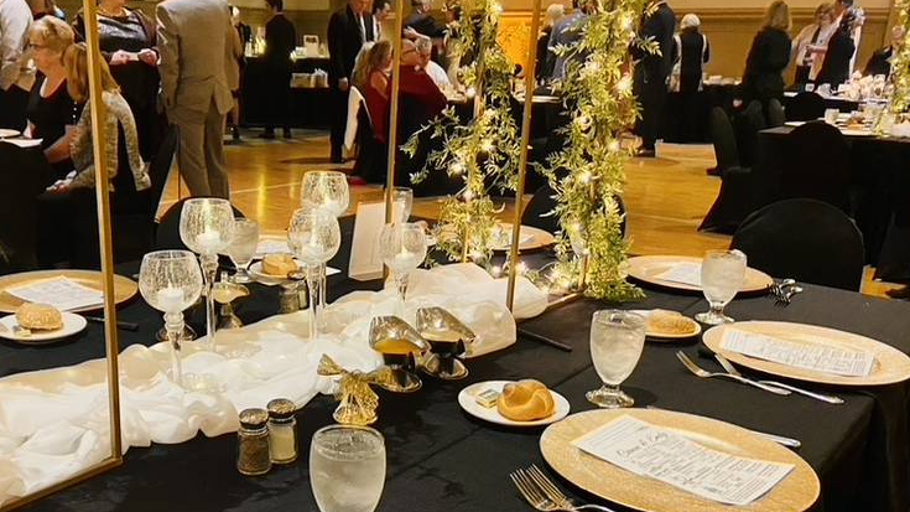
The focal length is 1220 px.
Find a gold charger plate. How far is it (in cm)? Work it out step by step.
Location: (667, 494)
Edges: (541, 446), (819, 491)
Apparent span = sqrt((819 - 541)^2 + (491 - 446)^2) = 282 px
Real span: about 31.0 cm
Depth = focal length * real span / apparent span = 1220 * 31.0 / 282 = 134.1 cm
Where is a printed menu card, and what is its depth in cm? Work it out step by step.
Location: (684, 463)
Edges: (577, 440), (775, 485)
Apparent span = sqrt((775 - 577)^2 + (485 - 440)^2) = 203 px
Real span: about 23.1 cm
Depth = focal length * real span / apparent span = 1220 * 23.1 / 203 = 138.8 cm
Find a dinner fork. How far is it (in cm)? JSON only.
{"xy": [567, 501], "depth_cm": 130.8}
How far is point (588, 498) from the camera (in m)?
1.32
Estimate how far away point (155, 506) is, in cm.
127.8
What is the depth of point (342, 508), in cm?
115.5
